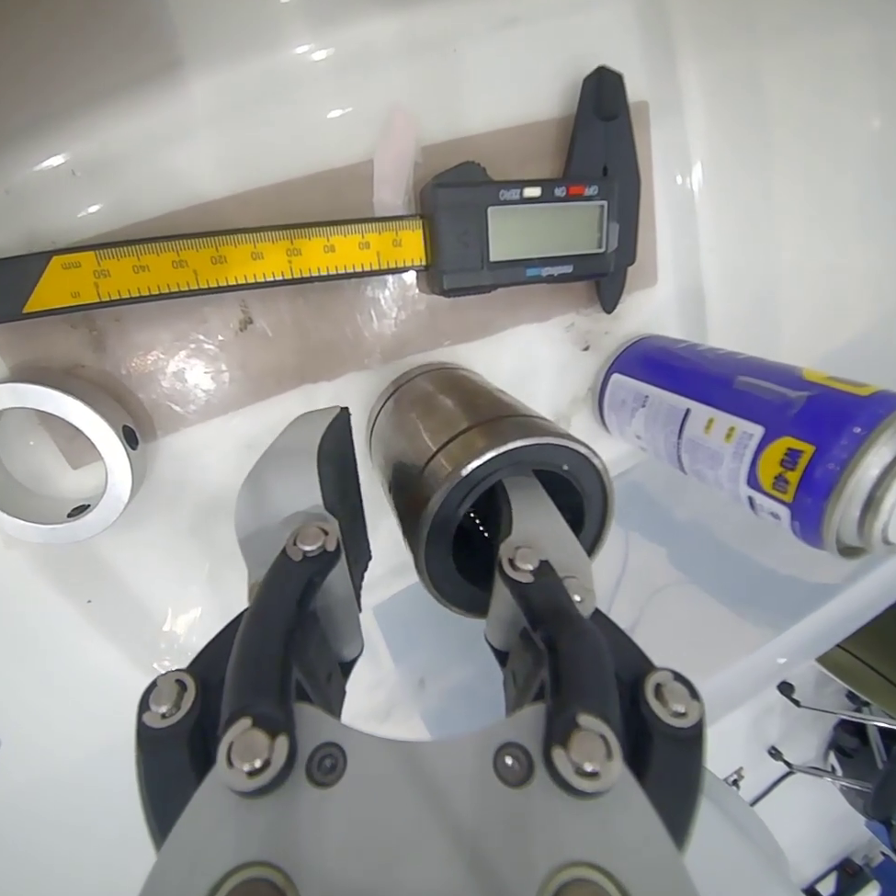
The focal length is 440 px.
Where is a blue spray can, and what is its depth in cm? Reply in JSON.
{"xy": [852, 465], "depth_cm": 9.6}
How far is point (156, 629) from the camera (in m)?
0.163
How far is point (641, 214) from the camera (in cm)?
15.7
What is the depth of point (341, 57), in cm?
11.5
